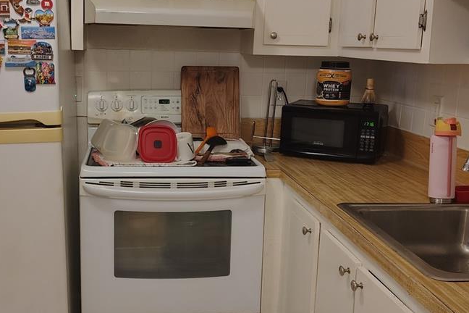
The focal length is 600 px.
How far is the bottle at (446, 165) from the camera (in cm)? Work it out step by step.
Endpoints: (448, 117), (439, 203)
Real span ≈ 29.3 cm
Apparent span = √((448 - 439)² + (203 - 117)²) = 86 px
Depth = focal length × real span / apparent span = 600 × 29.3 / 86 = 204.4 cm
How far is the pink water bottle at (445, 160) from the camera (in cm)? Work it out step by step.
Endpoints: (447, 118), (439, 203)
Real span ≈ 29.1 cm
Apparent span = √((447 - 439)² + (203 - 118)²) = 85 px
Depth = focal length × real span / apparent span = 600 × 29.1 / 85 = 205.4 cm
